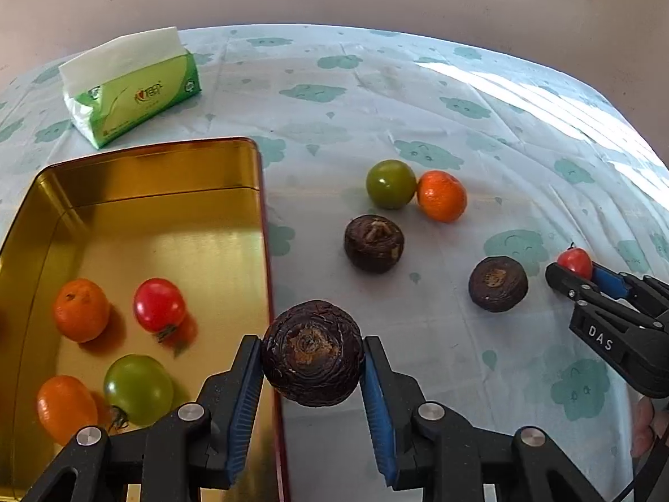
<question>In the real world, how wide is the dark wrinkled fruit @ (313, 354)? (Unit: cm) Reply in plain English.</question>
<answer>Approximately 3.4 centimeters.</answer>
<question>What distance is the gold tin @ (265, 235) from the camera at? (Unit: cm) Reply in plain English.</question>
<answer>About 17.2 centimeters.</answer>
